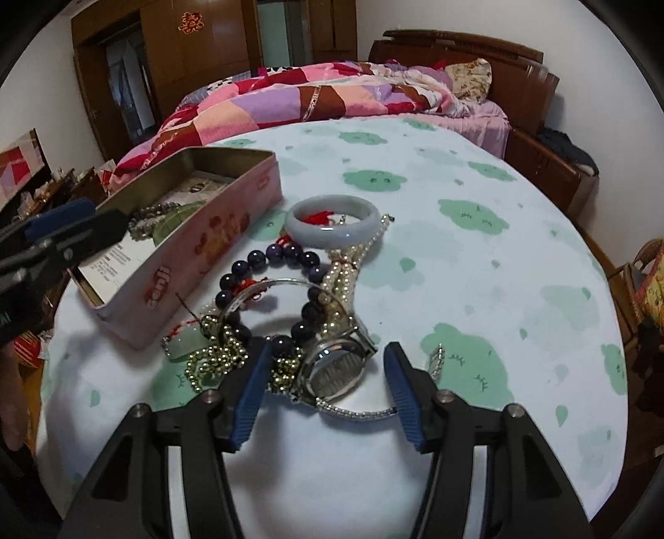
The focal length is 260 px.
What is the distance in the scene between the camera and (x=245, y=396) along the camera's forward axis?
79mm

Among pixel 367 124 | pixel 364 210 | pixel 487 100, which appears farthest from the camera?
pixel 487 100

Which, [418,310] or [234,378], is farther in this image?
[418,310]

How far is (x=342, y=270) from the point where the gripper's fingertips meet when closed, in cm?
5.6

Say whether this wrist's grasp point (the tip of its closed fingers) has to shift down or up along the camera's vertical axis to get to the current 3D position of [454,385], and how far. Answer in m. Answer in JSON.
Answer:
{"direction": "down", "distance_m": 0.018}

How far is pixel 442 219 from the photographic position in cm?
20.1

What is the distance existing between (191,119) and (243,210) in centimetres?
103.7

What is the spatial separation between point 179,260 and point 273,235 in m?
0.081

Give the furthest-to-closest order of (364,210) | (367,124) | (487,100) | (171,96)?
1. (171,96)
2. (487,100)
3. (367,124)
4. (364,210)

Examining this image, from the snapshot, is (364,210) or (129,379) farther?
(364,210)

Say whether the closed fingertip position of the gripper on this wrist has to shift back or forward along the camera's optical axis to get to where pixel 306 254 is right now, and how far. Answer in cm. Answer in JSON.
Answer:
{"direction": "forward", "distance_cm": 4.2}

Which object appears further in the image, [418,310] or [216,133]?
[216,133]

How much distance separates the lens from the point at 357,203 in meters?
0.200

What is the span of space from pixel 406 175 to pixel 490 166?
0.462 feet

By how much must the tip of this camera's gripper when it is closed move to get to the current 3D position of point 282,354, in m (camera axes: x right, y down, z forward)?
(-0.022, 0.000, -0.003)

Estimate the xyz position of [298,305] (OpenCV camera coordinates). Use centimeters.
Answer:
(-1.6, 1.4, 15.8)

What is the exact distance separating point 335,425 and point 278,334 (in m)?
0.062

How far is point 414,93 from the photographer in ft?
3.047

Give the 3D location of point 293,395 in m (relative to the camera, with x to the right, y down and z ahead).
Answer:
(-0.015, 0.054, 0.114)

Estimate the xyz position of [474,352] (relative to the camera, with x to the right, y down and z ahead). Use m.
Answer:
(0.089, 0.041, 0.126)

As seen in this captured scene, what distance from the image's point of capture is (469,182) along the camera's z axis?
23.7 cm

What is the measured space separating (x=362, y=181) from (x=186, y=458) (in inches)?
10.22

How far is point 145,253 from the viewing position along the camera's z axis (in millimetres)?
193

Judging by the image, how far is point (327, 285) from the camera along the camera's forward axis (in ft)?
0.484

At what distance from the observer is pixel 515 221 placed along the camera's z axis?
194mm

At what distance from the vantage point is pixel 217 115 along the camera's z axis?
0.709 m

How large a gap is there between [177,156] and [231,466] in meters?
0.317
